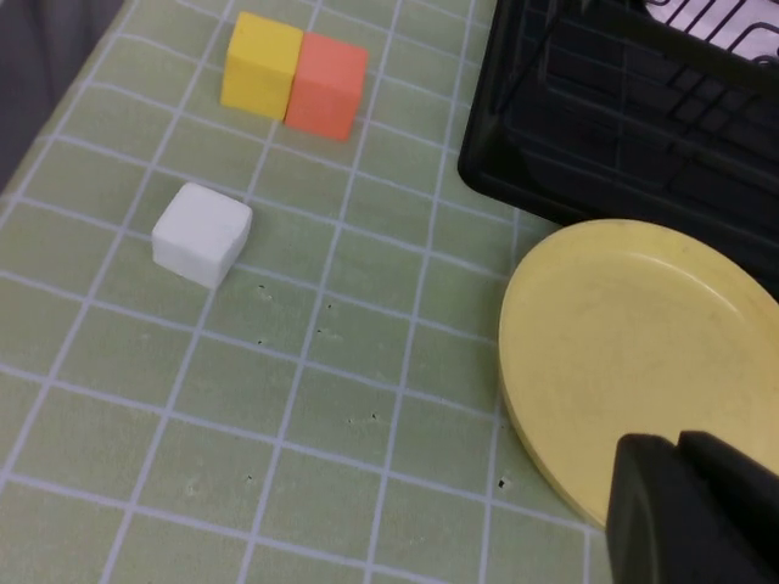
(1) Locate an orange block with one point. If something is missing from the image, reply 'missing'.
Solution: (326,84)
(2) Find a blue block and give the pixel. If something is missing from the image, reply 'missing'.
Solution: missing
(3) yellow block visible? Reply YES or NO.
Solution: YES
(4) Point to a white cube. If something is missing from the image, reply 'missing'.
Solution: (202,234)
